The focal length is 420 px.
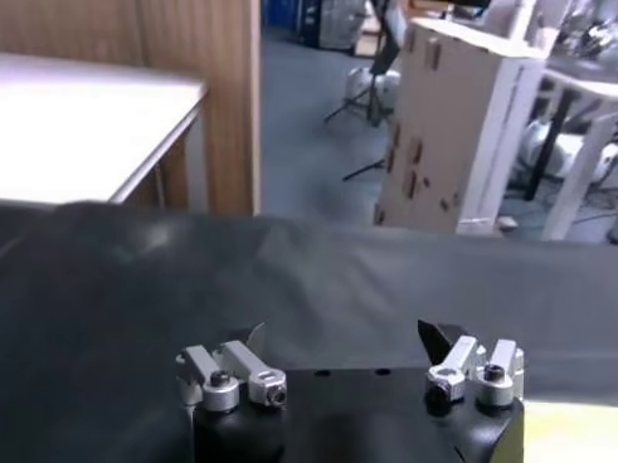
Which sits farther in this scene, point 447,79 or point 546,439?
point 447,79

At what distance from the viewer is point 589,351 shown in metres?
0.288

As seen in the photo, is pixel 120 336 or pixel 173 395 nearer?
pixel 173 395

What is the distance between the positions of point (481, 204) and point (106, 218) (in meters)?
0.948

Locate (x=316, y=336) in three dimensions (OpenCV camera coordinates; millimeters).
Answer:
(6, 73, 287)

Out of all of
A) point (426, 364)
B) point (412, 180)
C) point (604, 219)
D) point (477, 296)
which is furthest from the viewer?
point (604, 219)

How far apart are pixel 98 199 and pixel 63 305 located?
0.181m

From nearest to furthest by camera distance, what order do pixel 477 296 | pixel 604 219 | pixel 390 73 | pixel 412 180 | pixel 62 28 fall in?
pixel 477 296
pixel 62 28
pixel 412 180
pixel 604 219
pixel 390 73

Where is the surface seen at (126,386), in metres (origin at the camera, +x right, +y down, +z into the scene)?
(-0.106, 0.091, 0.245)

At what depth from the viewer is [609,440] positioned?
0.750ft

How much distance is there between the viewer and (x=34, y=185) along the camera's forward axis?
0.444 m

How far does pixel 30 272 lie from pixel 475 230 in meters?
1.050

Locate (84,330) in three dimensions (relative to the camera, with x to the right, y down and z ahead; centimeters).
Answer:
(-14.7, 6.5, 27.8)

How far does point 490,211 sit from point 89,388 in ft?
3.493

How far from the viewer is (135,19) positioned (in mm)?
1057

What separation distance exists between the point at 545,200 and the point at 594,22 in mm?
1023

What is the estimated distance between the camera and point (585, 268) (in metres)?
0.374

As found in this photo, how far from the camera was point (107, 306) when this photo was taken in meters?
0.297

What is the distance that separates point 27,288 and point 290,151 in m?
2.413

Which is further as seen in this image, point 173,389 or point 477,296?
point 477,296

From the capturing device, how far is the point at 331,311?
308mm

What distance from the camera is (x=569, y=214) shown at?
1369mm

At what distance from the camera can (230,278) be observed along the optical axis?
0.330 metres
